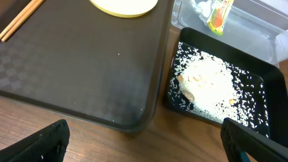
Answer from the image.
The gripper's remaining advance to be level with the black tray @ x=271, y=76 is 26.2 cm.
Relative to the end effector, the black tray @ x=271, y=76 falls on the right.
